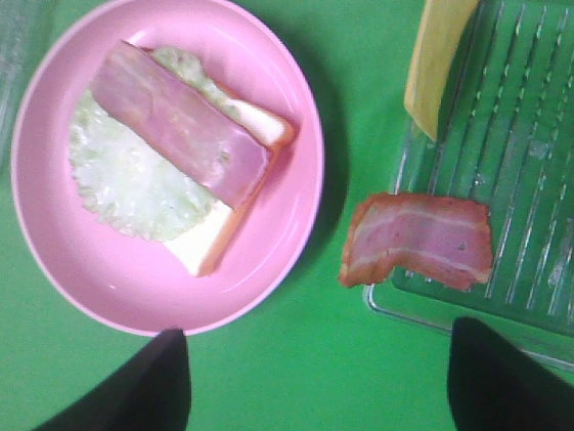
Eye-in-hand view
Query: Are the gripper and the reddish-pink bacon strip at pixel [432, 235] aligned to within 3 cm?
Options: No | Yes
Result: No
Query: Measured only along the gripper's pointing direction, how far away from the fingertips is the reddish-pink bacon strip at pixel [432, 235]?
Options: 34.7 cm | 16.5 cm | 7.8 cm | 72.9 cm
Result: 16.5 cm
